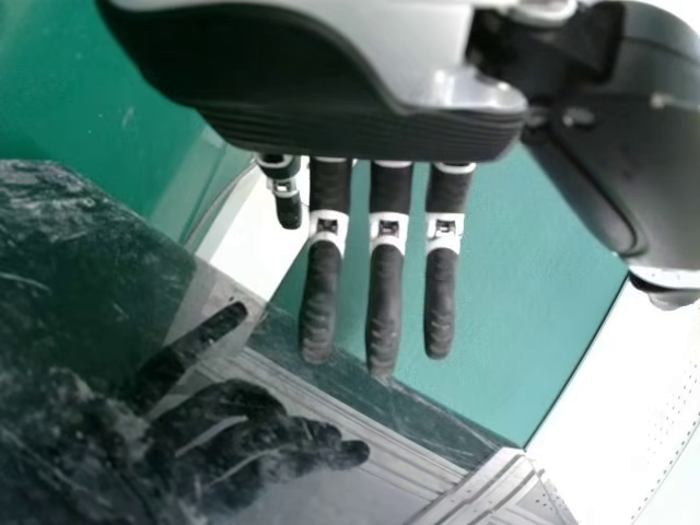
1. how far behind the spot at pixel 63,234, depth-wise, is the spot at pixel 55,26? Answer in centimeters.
2.1
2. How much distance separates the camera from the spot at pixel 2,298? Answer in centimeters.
7.5
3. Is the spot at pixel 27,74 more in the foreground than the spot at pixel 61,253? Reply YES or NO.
NO.
